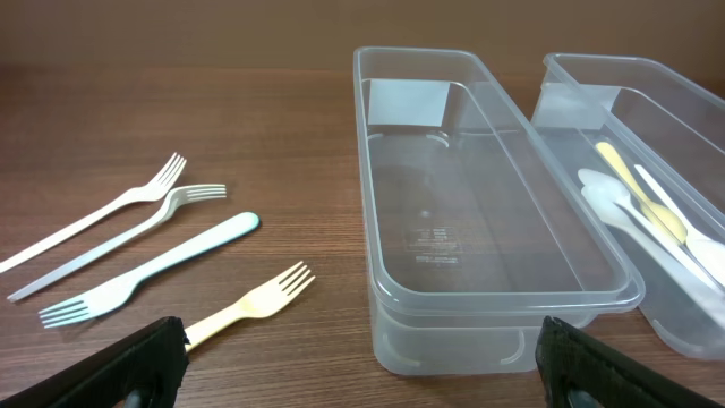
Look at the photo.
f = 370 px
**Question:** Which way, right or left, should the robot turn its wrist to bring the white fork near (x=150, y=193) to the middle of the picture?
**Answer:** left

**Question:** Scanning the photo from its right edge to its left, does the centre come after or before the container near (x=494, y=255)?
**Answer:** after

